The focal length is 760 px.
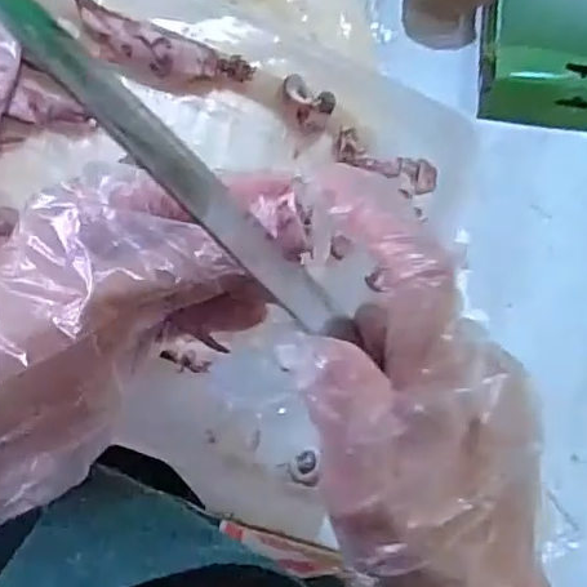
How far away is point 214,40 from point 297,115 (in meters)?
0.057

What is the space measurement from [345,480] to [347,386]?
0.032 metres

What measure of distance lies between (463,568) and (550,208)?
325 mm

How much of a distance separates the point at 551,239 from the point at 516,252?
2.6 centimetres

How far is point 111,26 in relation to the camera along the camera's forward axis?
383mm

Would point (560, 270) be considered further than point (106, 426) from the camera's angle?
Yes

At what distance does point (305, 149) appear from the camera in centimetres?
41.6

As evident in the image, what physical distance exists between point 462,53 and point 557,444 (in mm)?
259

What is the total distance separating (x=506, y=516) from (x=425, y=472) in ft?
0.146

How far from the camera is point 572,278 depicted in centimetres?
52.2

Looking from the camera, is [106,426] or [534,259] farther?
[534,259]

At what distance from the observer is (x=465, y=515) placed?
249 millimetres

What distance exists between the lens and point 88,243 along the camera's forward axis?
24.7 cm

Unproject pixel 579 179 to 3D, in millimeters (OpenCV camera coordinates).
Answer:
(181, -71, 525)

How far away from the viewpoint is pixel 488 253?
50.2 cm

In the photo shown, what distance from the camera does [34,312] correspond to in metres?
0.238

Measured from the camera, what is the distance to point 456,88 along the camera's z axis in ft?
1.672

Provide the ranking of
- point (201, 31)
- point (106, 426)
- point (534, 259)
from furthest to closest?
1. point (534, 259)
2. point (201, 31)
3. point (106, 426)

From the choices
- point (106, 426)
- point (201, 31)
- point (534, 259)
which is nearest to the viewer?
point (106, 426)

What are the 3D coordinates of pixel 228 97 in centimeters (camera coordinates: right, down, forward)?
(-3.6, -10.2, 40.8)

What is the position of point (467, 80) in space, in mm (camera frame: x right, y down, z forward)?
(108, -134, 517)

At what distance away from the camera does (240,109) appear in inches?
16.11
